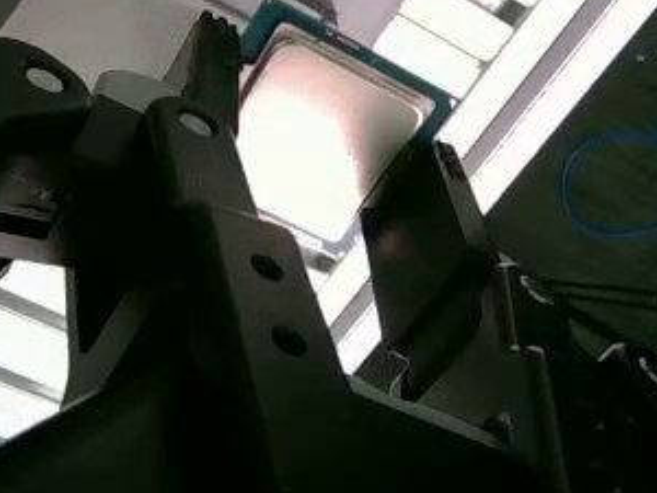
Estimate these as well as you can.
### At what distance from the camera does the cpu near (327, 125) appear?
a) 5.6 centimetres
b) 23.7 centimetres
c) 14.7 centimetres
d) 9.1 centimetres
c

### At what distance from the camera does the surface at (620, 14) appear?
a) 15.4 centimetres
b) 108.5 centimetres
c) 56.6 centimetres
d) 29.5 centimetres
d

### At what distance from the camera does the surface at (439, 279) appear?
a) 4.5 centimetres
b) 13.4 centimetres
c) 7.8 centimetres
b

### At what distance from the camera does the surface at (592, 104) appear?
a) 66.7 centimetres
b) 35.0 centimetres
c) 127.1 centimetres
c

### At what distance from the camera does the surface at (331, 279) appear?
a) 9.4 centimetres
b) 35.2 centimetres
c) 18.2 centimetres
b

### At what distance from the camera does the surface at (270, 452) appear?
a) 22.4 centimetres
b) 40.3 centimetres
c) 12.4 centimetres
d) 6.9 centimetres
d

